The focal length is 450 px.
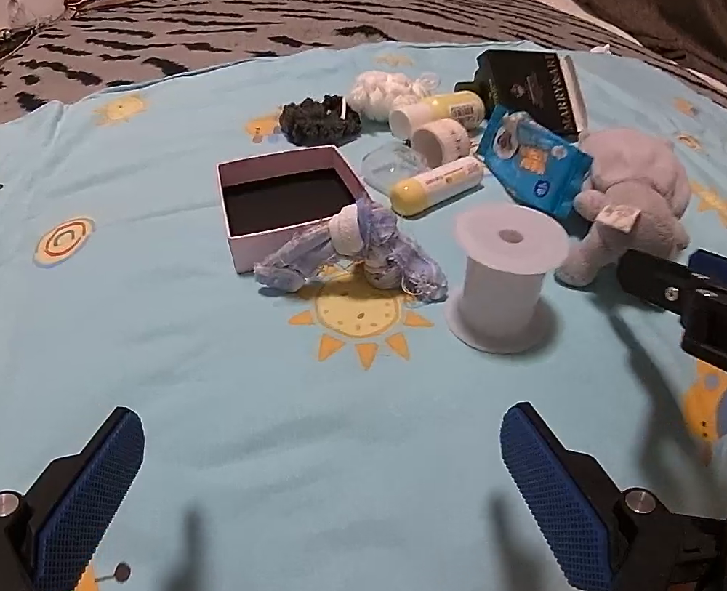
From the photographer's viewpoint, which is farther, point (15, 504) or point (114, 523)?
point (114, 523)

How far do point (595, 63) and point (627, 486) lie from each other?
621 mm

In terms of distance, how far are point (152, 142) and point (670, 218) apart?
36.1 centimetres

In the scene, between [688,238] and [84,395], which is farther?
[688,238]

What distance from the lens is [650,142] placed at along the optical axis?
0.21 meters

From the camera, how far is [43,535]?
0.06m

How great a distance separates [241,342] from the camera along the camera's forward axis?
18.7cm

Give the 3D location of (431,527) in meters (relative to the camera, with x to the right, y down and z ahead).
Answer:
(0.024, 0.078, 0.136)

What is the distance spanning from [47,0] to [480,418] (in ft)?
6.51

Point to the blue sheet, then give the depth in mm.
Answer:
(180, 398), 166 mm

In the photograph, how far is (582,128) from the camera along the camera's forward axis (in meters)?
0.32

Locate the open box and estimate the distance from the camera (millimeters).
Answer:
(286,202), 250 millimeters

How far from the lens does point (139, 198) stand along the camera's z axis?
0.866ft

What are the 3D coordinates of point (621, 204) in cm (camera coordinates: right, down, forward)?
(12.0, -4.1, 18.0)

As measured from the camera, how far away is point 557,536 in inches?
3.18

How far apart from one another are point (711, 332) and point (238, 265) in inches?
7.86

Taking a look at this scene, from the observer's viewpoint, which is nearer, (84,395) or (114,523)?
(114,523)

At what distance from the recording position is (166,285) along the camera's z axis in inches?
8.23

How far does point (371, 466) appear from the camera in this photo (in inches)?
5.93
